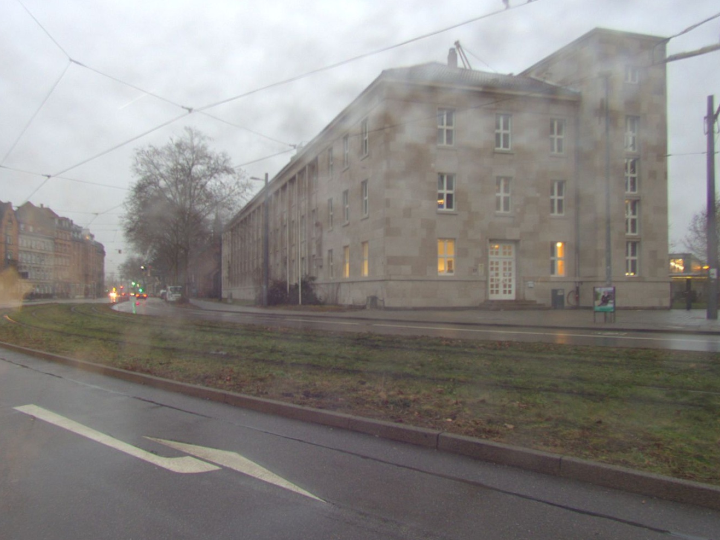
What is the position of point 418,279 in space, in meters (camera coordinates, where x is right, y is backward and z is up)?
(3.03, -30.01, -0.52)

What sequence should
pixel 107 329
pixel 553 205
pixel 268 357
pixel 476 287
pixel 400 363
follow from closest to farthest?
pixel 400 363 < pixel 268 357 < pixel 107 329 < pixel 476 287 < pixel 553 205

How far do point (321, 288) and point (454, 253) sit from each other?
11958 mm

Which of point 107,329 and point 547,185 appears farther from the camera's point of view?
point 547,185

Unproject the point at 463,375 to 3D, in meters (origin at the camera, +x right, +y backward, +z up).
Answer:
(1.58, -8.76, -1.59)

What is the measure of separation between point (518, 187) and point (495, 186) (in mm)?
1449

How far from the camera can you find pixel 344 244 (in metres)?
35.6

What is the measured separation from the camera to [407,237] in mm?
29962

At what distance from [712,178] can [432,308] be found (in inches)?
517

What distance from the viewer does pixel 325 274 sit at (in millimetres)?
39324

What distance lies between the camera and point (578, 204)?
33.9 meters

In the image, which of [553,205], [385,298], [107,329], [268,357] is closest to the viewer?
[268,357]

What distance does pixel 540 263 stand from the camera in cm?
3298

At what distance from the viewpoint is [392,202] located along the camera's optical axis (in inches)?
1171

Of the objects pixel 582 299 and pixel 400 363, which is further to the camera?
pixel 582 299

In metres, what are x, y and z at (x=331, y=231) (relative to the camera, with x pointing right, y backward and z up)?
(-2.04, -38.01, 2.58)

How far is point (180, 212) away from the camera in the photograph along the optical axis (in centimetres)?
5433

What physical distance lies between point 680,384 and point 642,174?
95.0ft

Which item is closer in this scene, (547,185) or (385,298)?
(385,298)

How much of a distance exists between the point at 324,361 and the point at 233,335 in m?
7.07

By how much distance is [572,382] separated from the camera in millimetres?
8052

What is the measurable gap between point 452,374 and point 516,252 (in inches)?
989

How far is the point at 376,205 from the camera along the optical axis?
30.8 meters
